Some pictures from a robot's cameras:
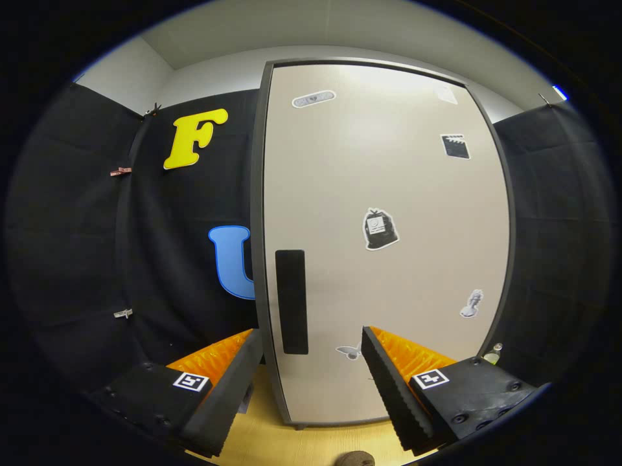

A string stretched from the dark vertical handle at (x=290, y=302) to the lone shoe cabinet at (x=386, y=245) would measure 13.7 centimetres.
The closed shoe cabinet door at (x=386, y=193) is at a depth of 24.0 centimetres.
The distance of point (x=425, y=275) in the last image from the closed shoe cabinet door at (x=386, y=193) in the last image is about 12.7 centimetres.
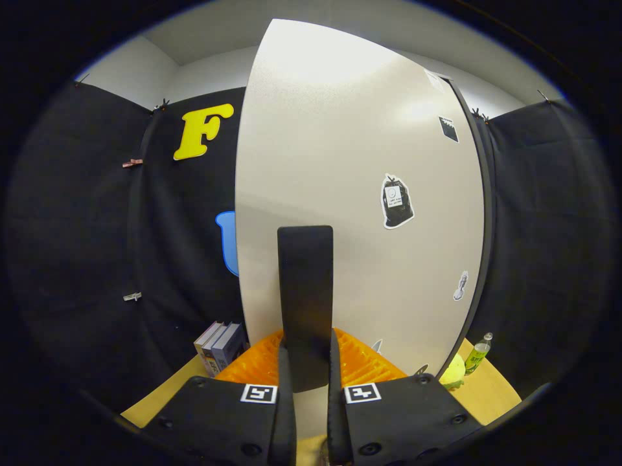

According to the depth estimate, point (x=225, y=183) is 73.3 centimetres from the camera.
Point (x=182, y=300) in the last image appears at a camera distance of 70.0 centimetres.
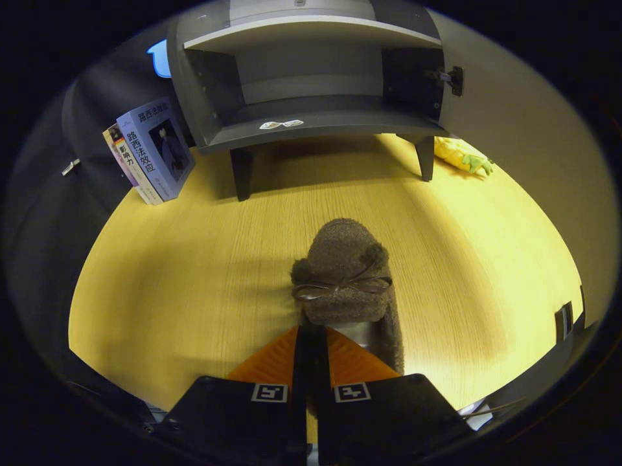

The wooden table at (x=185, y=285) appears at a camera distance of 23.5 centimetres.
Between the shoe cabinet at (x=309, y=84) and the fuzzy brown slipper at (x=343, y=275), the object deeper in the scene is the shoe cabinet.
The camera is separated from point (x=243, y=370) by 8.2 centimetres.
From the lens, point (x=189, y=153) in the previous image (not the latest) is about 72.1 centimetres away.
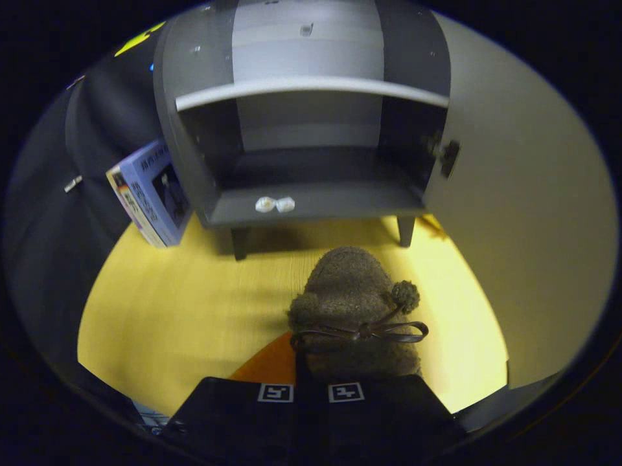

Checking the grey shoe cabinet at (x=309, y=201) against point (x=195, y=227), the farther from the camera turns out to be point (x=195, y=227).
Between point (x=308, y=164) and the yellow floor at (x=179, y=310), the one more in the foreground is the yellow floor at (x=179, y=310).
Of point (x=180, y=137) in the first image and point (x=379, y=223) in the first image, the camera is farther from point (x=180, y=137) in the first image.
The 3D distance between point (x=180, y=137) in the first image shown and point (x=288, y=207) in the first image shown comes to 81.0 centimetres.
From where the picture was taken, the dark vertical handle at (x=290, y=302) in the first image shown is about 24.2 centimetres away.
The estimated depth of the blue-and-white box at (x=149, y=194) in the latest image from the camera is 32.5 centimetres.
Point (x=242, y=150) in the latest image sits 48.7 centimetres from the camera.
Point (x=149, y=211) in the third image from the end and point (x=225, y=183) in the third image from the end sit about 37.0 centimetres from each other.
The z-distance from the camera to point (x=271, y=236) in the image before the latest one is 28.0 centimetres.
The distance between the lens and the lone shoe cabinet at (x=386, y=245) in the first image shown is 23.9 centimetres.
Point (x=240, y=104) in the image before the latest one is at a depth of 39.3 centimetres.
